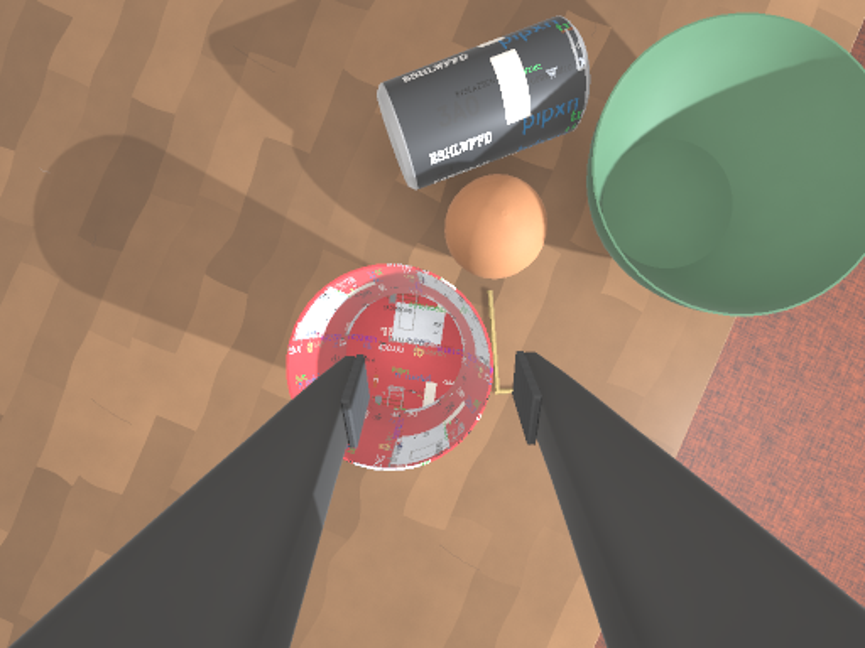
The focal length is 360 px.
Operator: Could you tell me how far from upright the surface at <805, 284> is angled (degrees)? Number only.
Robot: 16
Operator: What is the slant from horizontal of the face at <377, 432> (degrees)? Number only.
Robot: 85
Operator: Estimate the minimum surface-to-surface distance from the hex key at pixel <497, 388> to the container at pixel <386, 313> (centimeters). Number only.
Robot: 2.1
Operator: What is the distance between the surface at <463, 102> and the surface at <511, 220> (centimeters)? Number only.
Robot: 7.3
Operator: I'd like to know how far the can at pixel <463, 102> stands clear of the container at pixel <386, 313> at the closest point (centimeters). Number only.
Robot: 6.5
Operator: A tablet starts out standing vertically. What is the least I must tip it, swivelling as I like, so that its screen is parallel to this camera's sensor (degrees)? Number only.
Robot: 89
